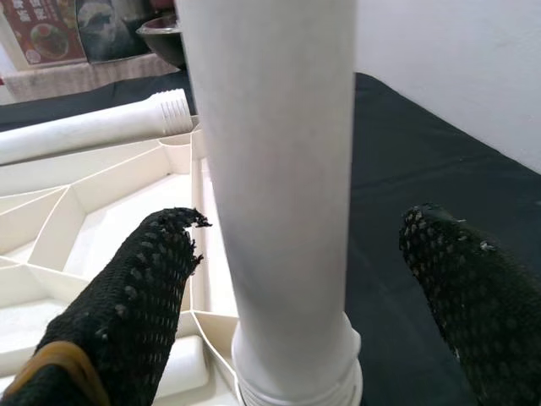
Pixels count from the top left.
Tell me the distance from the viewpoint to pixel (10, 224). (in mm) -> approx. 255 mm
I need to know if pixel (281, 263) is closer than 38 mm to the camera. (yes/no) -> no
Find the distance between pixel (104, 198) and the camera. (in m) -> approx. 0.296 m
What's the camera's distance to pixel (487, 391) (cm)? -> approx. 6.5 cm
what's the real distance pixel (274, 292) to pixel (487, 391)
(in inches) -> approx. 1.8 in
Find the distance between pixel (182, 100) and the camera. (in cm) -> approx. 34.8 cm
